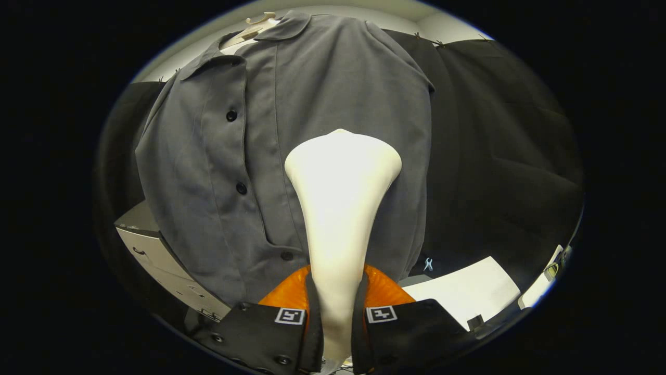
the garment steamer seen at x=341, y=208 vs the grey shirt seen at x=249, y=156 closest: The garment steamer.
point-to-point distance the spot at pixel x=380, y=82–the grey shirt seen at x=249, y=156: 19 cm.
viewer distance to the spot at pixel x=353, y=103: 17 cm.
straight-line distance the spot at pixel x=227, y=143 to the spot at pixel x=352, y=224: 18 cm.
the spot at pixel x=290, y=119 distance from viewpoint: 17 cm.
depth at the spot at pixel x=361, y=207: 11 cm.
